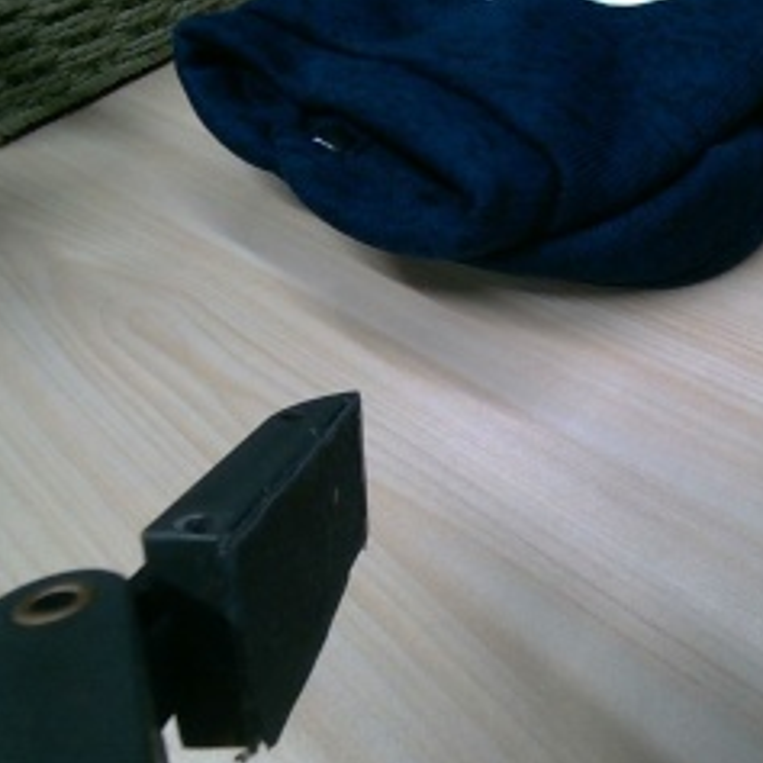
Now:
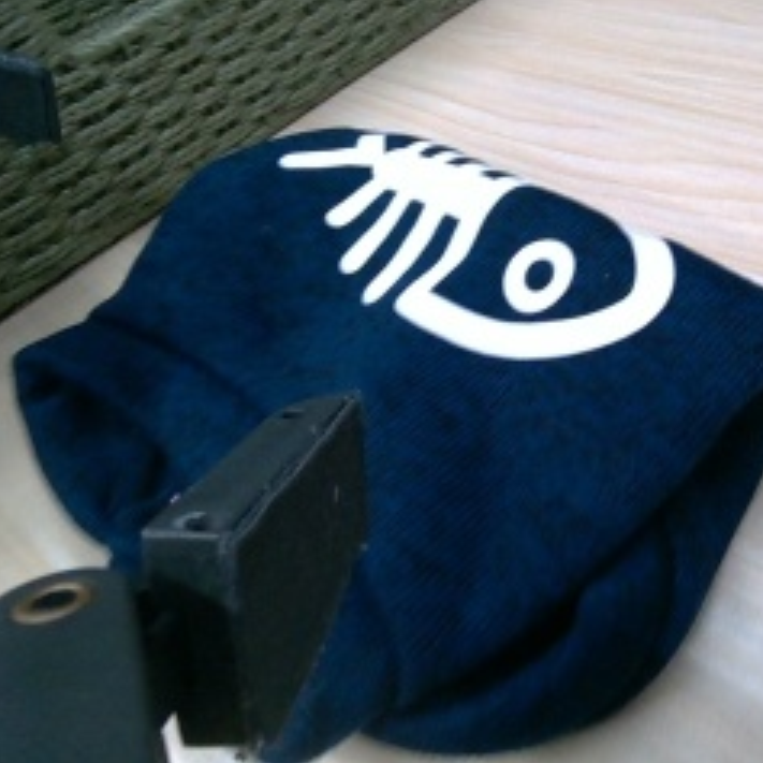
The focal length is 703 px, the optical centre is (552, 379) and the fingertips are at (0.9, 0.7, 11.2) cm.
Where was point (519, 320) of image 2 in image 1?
out of view
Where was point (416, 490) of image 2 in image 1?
[564, 73]
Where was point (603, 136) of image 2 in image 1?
out of view
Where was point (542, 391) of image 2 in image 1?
[662, 20]
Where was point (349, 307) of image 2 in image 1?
[471, 6]
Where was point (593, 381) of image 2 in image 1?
[709, 3]
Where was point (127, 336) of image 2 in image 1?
[272, 25]
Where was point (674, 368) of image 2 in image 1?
out of view
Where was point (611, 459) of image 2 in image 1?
[730, 47]
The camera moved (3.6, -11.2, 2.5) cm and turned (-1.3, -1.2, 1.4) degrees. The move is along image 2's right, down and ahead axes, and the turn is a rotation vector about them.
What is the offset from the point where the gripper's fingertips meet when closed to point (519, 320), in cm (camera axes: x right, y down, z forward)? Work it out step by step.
Match in image 1: out of view, so can't triangulate
Estimated depth ≈ 18.2 cm
Right of the camera = (x − centre x) × depth / focal length = (519 − 552) × 18.2 / 703 = -0.9 cm
Down from the camera = (y − centre y) × depth / focal length = (320 − 379) × 18.2 / 703 = -1.5 cm
From the fingertips = (right, down, depth) − fingertips = (-0.9, -1.5, 18.2) − (0.9, 0.7, 11.2) = (-1.8, -2.2, 7.0) cm
Between the fingers? no
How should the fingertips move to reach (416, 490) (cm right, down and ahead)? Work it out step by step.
Match in image 1: (564, 73)
Lens distortion: small
Corrected for the turn = (564, 73) rotated by (1.3, 1.2, -1.4) degrees = (571, 53)
Shift in y = 53 − 490 = -437 px
Pixels from centre = 53 − 379 = -326 px
Depth = (focal length × move down − pixels from centre × move ahead) / shift = (703 × (-11.2) − (-326) × 2.5) / (-437) = (-7873.6 − (-815)) / (-437) = -7058.6 / (-437) = 16.2 cm
Right of the camera = (x − centre x) × depth / focal length = (416 − 552) × 16.2 / 703 = -3.1 cm
Down from the camera = (y − centre y) × depth / focal length = (490 − 379) × 16.2 / 703 = 2.6 cm
From the fingertips = (right, down, depth) − fingertips = (-3.1, 2.6, 16.2) − (0.9, 0.7, 11.2) = (-4.0, 1.9, 5.0) cm
Between the fingers? no
